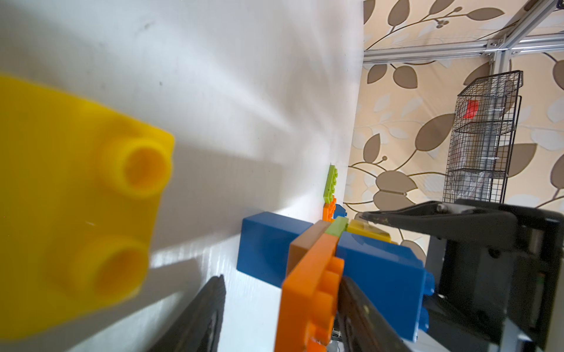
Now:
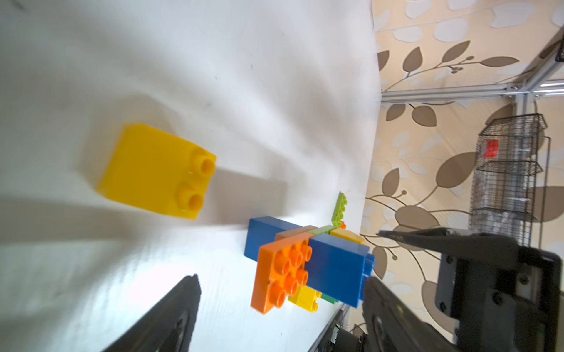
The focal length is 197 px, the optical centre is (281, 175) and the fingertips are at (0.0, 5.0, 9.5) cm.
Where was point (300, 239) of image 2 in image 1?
[328, 252]
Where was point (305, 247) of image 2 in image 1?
[335, 261]
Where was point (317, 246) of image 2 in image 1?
[348, 256]
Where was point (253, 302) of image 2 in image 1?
out of view
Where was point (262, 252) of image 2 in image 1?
[288, 293]
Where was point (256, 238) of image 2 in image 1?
[253, 246]
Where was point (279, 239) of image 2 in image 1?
[299, 255]
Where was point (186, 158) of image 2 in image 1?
[88, 149]
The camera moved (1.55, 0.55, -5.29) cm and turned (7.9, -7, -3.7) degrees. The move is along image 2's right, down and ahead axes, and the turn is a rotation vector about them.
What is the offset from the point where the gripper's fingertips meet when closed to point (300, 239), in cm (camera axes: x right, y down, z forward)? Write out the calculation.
Same point in image 1: (328, 252)
Lens distortion: small
Corrected for the turn = (328, 252) rotated by (-7.9, 7, 3.7) degrees = (352, 293)
Disparity in y = 293 - 239 = 54 px
Pixels from centre = 293 - 175 = 118 px
Depth = (focal length · move down - pixels from centre · move ahead) / disparity = (197 · 0.55 - 118 · (-5.29)) / 54 = (108.35 - (-624.22)) / 54 = 732.57 / 54 = 13.6 cm
Right of the camera ≈ 1.3 cm
Down from the camera ≈ 4.2 cm
Offset = (right, down, depth) - fingertips = (1.3, 4.2, 13.6) - (0.0, 5.0, 9.5) = (1.3, -0.8, 4.1) cm
If I closed now, would that point be between the fingertips? no
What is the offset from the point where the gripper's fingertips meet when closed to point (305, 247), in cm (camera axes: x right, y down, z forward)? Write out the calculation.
Same point in image 1: (335, 261)
Lens distortion: small
Corrected for the turn = (335, 261) rotated by (-7.9, 7, 3.7) degrees = (360, 305)
Disparity in y = 305 - 247 = 58 px
Pixels from centre = 305 - 175 = 130 px
Depth = (focal length · move down - pixels from centre · move ahead) / disparity = (197 · 0.55 - 130 · (-5.29)) / 58 = (108.35 - (-687.7)) / 58 = 796.05 / 58 = 13.7 cm
Right of the camera ≈ 1.7 cm
Down from the camera ≈ 4.7 cm
Offset = (right, down, depth) - fingertips = (1.7, 4.7, 13.7) - (0.0, 5.0, 9.5) = (1.7, -0.3, 4.2) cm
If I closed now, would that point be between the fingertips? no
